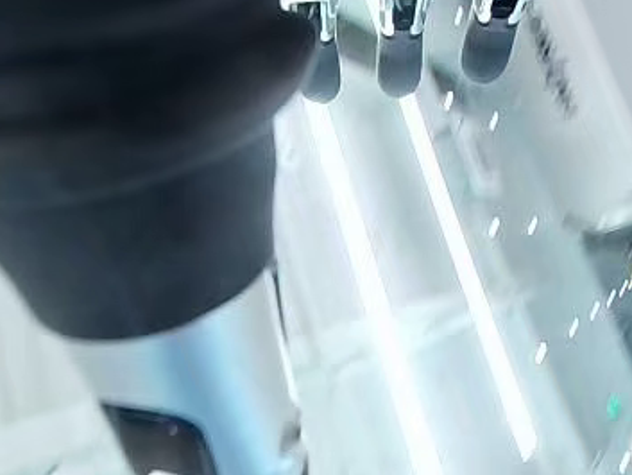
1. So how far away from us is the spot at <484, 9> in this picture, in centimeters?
16.6 centimeters
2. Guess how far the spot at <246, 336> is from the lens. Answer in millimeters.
62 millimeters
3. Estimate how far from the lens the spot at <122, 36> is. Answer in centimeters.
4.4 centimeters
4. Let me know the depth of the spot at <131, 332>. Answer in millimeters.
59 millimeters
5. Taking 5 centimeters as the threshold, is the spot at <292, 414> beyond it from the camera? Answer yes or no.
yes
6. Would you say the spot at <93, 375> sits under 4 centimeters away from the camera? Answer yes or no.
no
